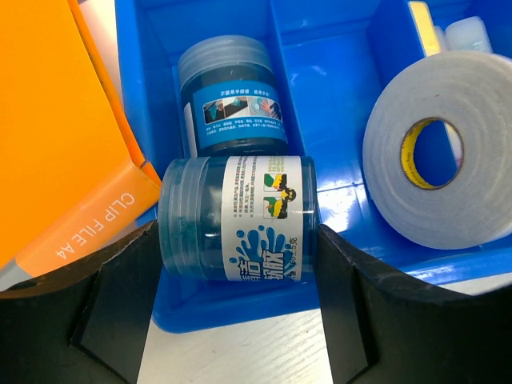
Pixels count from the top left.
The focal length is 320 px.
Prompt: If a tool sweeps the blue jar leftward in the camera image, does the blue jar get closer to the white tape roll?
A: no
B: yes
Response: A

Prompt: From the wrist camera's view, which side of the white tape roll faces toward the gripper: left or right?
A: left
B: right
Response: A

